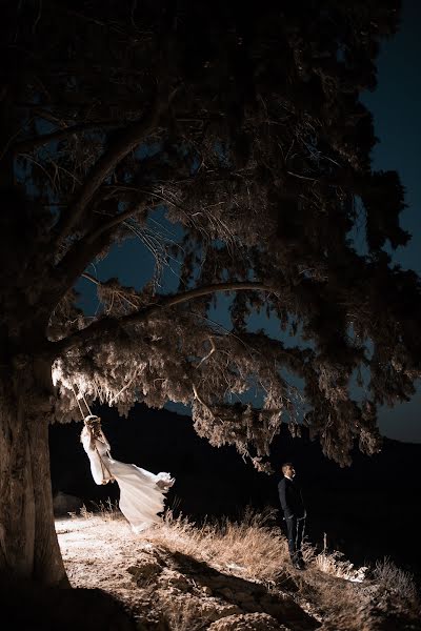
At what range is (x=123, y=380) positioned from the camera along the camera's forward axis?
847 centimetres

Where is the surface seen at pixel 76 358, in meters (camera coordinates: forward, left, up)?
(7.59, 1.90, -0.60)

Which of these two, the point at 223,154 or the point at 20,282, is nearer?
the point at 20,282

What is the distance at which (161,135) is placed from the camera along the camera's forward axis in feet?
26.3

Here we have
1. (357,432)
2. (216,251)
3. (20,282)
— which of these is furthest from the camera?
(216,251)

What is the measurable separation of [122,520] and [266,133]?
861cm

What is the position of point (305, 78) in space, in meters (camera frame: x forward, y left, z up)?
(5.55, -0.98, 2.45)

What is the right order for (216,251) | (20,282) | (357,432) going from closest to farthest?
(20,282) → (357,432) → (216,251)

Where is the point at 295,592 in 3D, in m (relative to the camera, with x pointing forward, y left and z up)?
(8.31, -1.31, -4.30)

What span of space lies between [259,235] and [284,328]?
1488 mm

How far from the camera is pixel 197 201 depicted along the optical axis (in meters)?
7.41

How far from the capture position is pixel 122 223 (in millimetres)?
8492

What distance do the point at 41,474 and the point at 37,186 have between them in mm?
4506

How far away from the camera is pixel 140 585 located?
22.8ft

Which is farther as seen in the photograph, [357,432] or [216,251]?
[216,251]

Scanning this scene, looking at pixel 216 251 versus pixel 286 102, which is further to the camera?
pixel 216 251

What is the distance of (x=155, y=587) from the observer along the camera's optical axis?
7.00m

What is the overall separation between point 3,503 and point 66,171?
480 centimetres

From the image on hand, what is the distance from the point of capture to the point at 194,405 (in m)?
8.81

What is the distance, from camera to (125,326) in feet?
23.8

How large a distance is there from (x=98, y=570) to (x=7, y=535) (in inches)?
68.3

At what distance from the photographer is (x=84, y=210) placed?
7.82 m

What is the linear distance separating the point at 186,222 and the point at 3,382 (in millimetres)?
3731
